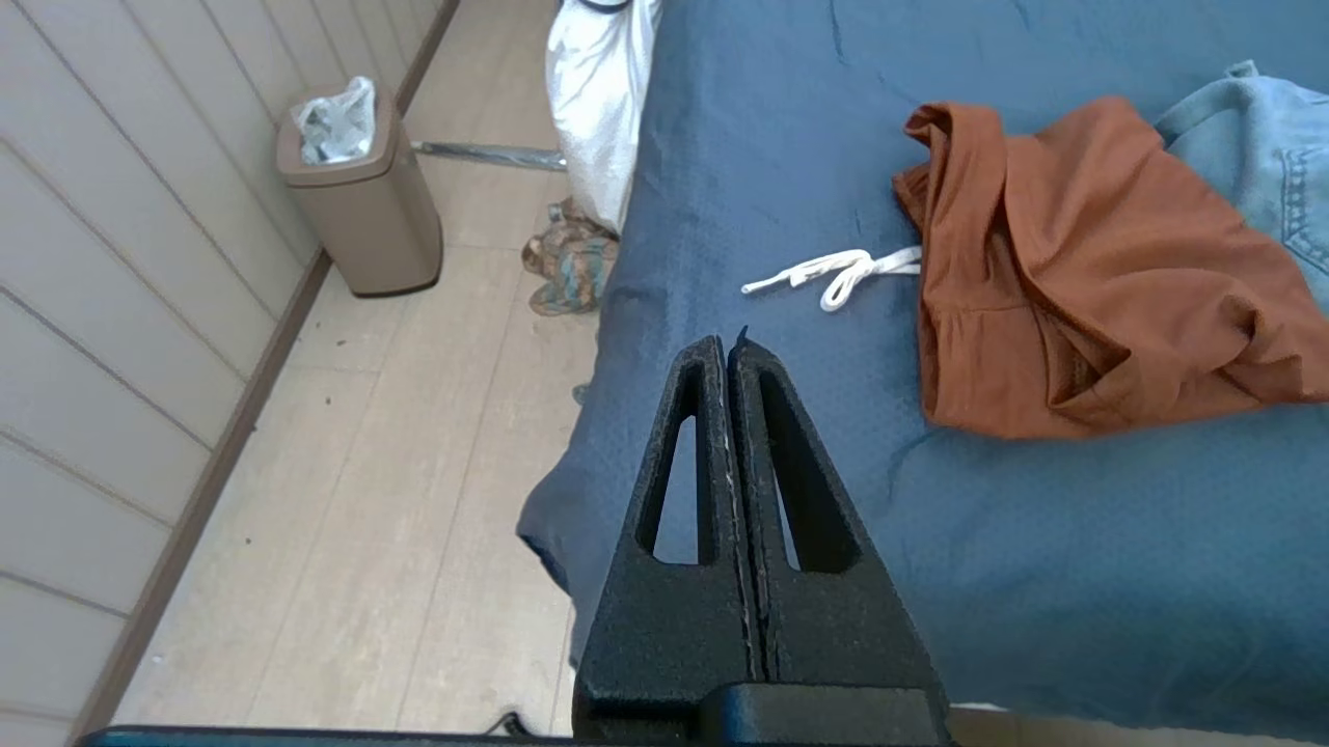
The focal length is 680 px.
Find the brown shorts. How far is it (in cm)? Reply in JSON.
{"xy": [1090, 271], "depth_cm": 46.0}
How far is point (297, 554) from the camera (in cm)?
104.9
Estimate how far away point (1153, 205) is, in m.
0.493
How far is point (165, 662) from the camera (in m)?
0.989
